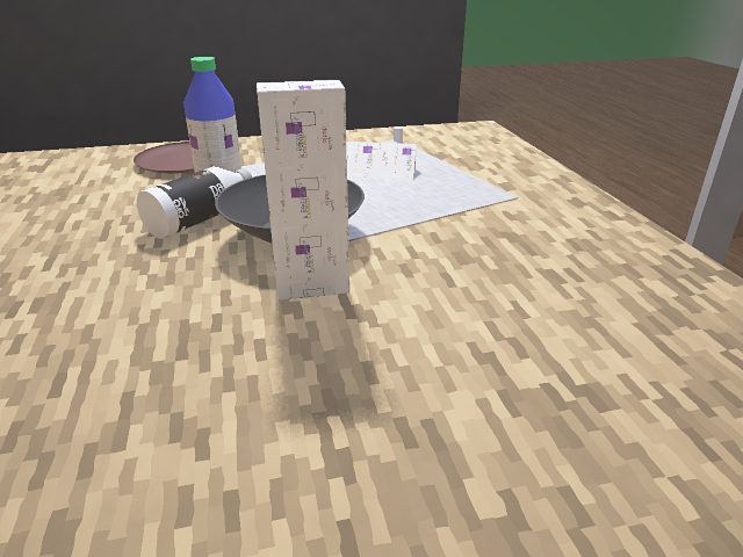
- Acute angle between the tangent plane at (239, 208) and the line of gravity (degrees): 47
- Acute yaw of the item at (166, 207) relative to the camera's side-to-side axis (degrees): 54
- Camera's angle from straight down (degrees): 59
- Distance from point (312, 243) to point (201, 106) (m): 0.319
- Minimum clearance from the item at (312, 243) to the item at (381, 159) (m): 0.292
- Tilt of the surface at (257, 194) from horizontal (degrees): 44
